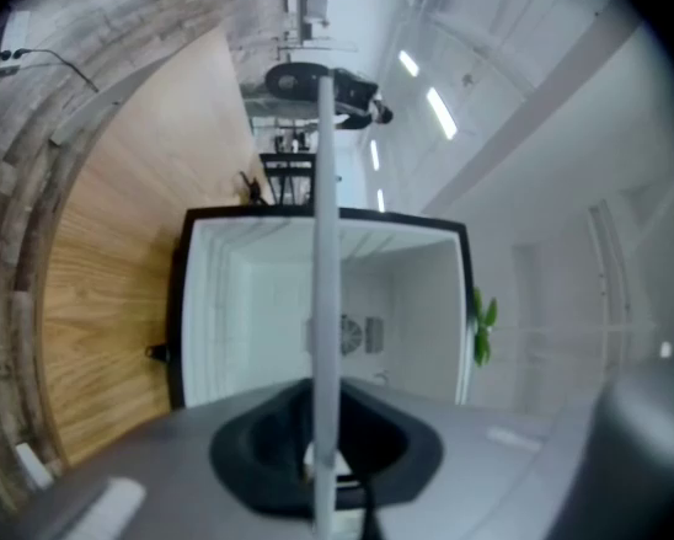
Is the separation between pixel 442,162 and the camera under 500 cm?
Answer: yes
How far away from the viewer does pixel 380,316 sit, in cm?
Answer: I'd estimate 44.5 cm.
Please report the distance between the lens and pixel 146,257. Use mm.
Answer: 172 mm, roughly.
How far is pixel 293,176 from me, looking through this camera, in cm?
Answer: Somewhere near 115.4 cm.
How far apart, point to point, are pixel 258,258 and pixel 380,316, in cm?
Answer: About 32.0 cm.
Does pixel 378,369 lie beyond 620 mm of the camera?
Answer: no
